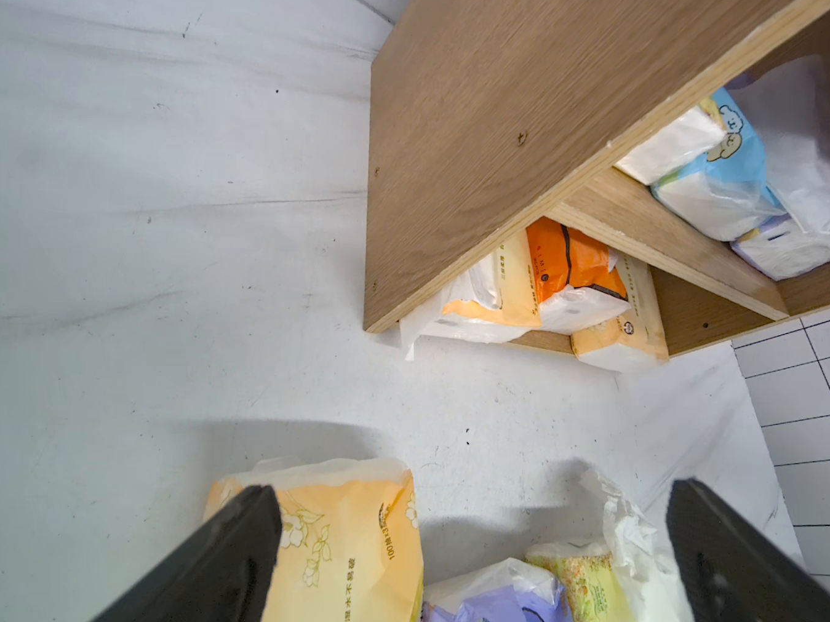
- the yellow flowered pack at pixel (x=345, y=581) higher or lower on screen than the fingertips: lower
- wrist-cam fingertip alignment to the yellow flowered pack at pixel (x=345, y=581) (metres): 0.049 to the left, then 0.109 down
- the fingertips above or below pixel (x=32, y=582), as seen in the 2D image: above
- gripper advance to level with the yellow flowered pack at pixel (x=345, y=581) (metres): 0.040
